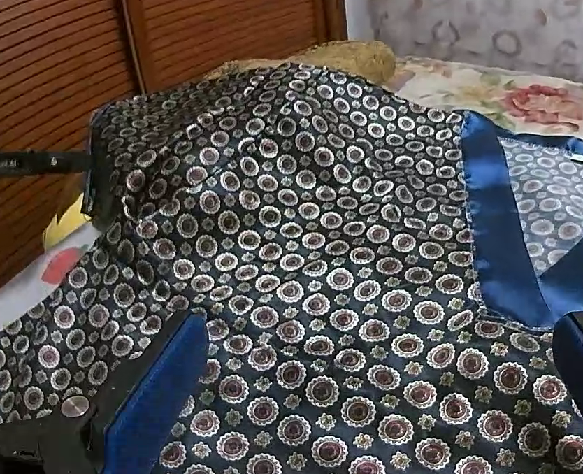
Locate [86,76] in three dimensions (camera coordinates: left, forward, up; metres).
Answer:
(0.481, 0.867, 0.340)

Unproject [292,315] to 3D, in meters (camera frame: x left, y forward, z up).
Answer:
(0.000, 0.262, -0.047)

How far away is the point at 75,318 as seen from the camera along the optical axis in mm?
291

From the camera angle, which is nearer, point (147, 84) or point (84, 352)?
point (84, 352)

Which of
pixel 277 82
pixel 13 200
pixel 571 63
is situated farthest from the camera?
pixel 571 63

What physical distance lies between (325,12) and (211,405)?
142.9 cm

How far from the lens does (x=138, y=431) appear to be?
0.269ft

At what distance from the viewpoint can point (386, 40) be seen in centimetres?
225.7

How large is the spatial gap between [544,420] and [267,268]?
0.640 ft

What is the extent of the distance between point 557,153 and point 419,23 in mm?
2065

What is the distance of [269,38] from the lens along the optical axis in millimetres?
1226

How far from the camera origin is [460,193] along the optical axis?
324 mm

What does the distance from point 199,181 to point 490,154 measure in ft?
0.822

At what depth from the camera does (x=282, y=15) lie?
123.4 centimetres

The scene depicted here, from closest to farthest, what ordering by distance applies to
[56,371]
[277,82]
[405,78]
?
[56,371] < [277,82] < [405,78]

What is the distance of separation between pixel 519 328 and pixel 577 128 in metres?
0.994

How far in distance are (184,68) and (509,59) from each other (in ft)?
5.364

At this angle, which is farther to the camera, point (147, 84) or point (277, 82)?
point (147, 84)

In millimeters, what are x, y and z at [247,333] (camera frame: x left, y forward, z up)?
(28, 259, -57)

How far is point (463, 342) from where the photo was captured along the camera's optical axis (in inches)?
8.52

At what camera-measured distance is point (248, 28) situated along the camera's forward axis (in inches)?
45.35

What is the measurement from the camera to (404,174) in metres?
0.352

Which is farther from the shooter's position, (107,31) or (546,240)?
(107,31)
